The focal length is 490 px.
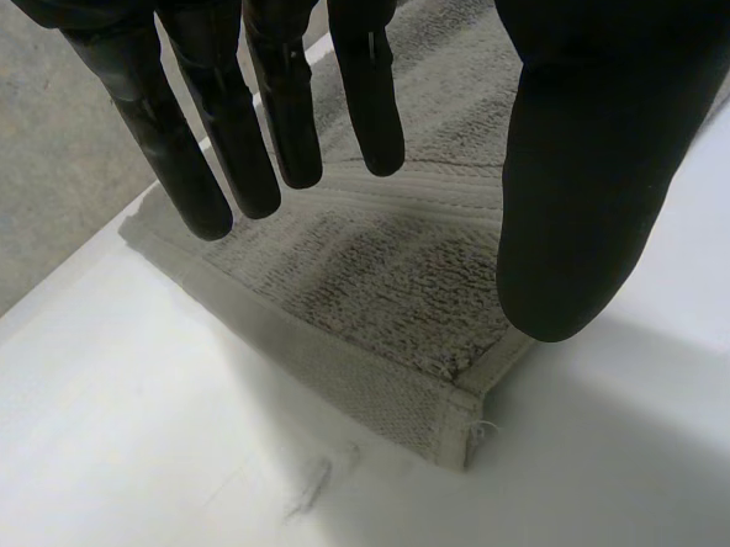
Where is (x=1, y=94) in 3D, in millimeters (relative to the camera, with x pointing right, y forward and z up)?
(-394, 518, 195)

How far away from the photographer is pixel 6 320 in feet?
1.700

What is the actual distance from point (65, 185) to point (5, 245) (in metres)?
0.096

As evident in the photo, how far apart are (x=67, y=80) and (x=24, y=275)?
0.234 m

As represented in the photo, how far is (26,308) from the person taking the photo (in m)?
0.520

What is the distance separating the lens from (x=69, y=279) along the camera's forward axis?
52.4 cm

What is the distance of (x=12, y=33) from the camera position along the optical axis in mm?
510

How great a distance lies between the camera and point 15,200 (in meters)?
0.547

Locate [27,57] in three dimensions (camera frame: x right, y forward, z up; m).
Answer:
(-0.368, 0.521, 0.237)

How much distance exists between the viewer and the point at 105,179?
589 mm

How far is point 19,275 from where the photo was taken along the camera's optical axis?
0.567 meters

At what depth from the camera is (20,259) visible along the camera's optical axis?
563 mm

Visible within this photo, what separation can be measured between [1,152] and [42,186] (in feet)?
0.168

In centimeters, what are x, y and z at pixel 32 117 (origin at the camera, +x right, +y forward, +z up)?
(-37.4, 53.7, 17.6)

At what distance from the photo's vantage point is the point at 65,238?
22.92 inches
